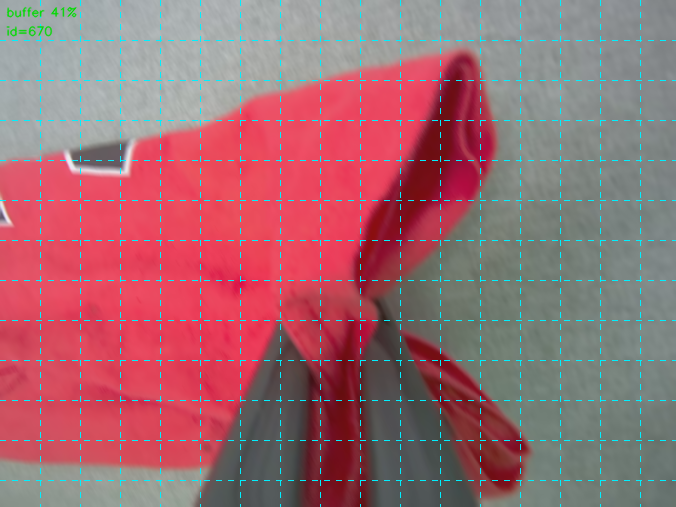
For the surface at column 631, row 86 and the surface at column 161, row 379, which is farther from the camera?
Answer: The surface at column 161, row 379.
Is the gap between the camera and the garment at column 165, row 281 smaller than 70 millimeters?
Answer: No.
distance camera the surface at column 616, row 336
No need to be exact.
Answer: ~104 millimeters.
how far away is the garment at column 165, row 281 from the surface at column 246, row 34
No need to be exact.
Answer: ~109 millimeters.
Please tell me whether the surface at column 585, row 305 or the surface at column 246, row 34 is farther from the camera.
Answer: The surface at column 246, row 34.
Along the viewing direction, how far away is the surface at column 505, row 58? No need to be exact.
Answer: ~114 millimeters.
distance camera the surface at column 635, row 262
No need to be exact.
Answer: ~103 millimeters.
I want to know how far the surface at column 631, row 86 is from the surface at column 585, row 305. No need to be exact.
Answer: ~70 millimeters.
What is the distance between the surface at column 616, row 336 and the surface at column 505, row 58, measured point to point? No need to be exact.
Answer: ~96 millimeters.
